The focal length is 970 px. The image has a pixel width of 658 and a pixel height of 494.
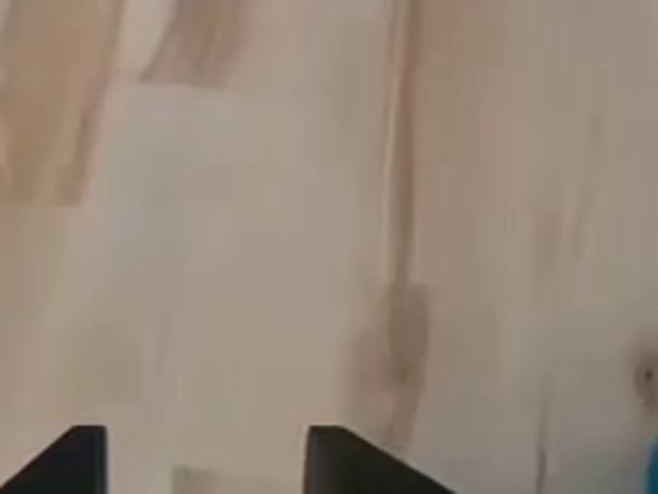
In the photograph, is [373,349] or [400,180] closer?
[373,349]

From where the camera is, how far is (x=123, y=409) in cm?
28.3

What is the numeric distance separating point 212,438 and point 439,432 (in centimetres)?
6.4

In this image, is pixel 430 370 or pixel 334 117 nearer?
pixel 430 370

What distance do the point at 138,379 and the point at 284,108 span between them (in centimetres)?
10.5

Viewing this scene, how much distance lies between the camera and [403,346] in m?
0.30

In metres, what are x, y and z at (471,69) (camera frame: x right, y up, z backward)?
(0.045, 0.058, -0.339)

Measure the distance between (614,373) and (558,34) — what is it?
0.12m

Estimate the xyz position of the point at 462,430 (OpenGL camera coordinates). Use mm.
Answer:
(37, -52, -286)

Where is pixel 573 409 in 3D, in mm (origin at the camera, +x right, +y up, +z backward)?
(67, -46, -290)

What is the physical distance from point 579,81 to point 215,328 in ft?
0.47

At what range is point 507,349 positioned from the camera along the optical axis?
11.68 inches

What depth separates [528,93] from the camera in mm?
335

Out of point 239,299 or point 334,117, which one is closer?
point 239,299

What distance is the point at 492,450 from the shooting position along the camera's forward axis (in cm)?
28.4

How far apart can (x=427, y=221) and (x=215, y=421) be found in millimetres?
91

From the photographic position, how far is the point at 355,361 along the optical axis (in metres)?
0.29

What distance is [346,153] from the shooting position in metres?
0.32

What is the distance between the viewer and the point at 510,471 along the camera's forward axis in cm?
28.1

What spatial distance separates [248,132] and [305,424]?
101 millimetres

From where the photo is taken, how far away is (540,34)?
34.6cm
